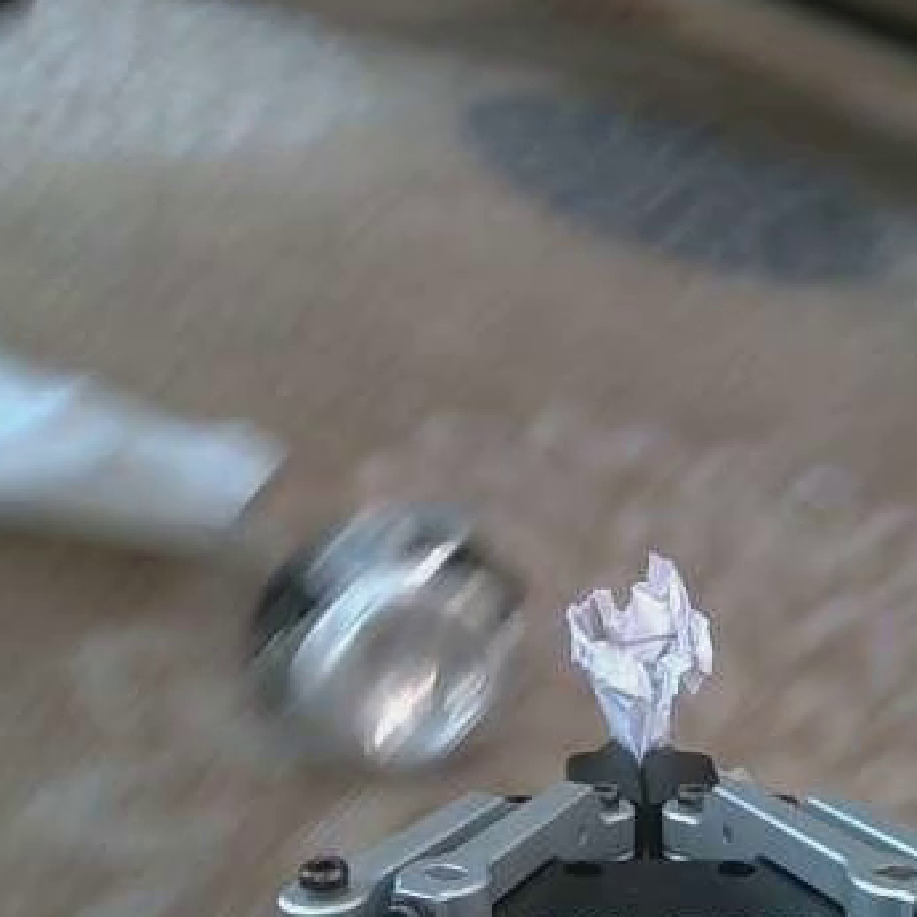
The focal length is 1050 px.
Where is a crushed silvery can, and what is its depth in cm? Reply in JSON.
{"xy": [386, 631], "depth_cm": 30.3}
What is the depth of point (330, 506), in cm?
40.9
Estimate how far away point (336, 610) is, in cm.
30.5
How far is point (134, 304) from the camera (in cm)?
48.8
